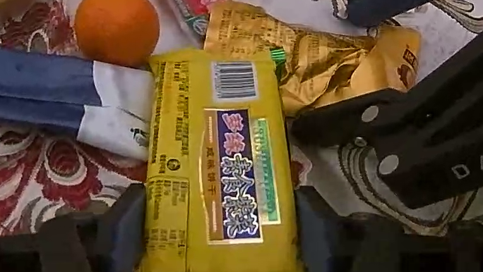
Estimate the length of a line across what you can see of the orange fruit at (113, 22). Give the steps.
Actual size ≈ 3.5 cm
Endpoints: (74, 15), (159, 32)
Size in the image = √((159 - 74)² + (32 - 15)²) = 87 px
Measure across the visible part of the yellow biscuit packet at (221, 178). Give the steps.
Actual size ≈ 4.6 cm
Endpoints: (146, 178), (290, 178)
Size in the image = 290 - 146 = 144 px
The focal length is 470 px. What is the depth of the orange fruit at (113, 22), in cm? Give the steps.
Distance = focal length · actual size / size in the image = 470 · 3.5 / 87 = 18.9 cm
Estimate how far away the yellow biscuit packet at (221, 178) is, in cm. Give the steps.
Distance = focal length · actual size / size in the image = 470 · 4.6 / 144 = 15.0 cm
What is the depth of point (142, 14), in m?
0.180
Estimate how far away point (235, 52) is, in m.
0.195
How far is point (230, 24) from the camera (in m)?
0.209
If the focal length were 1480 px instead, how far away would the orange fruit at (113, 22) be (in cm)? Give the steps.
Distance = focal length · actual size / size in the image = 1480 · 3.5 / 87 = 59.5 cm
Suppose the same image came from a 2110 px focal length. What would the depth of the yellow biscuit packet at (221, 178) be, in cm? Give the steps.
Distance = focal length · actual size / size in the image = 2110 · 4.6 / 144 = 67.4 cm
